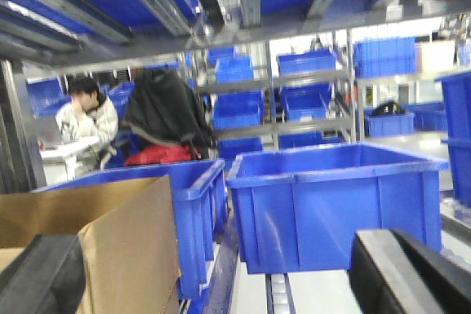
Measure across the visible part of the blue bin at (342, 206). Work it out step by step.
Real size ≈ 33.1 cm
Opposite edges: (235, 214), (438, 199)
Size in the image = √((438 − 235)² + (214 − 199)²) = 204 px
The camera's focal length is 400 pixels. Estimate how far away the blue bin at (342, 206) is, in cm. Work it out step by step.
Depth = focal length × real size ÷ size in the image = 400 × 33.1 ÷ 204 = 64.9 cm
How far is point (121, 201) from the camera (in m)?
0.60
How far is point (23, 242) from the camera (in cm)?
62.1
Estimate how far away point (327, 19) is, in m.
1.00
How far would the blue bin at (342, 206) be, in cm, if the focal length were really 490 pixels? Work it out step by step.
Depth = focal length × real size ÷ size in the image = 490 × 33.1 ÷ 204 = 79.5 cm
